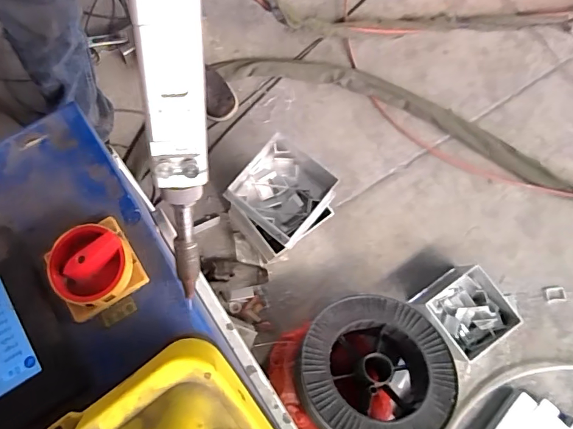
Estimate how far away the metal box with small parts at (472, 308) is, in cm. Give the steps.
Opposite edges: (438, 277), (496, 344)
Actual span: about 20.0 cm
Apparent span = sqrt((496 - 438)^2 + (344 - 277)^2) = 89 px
Focal length: about 440 px
Distance = focal length * actual span / apparent span = 440 * 20.0 / 89 = 98.9 cm
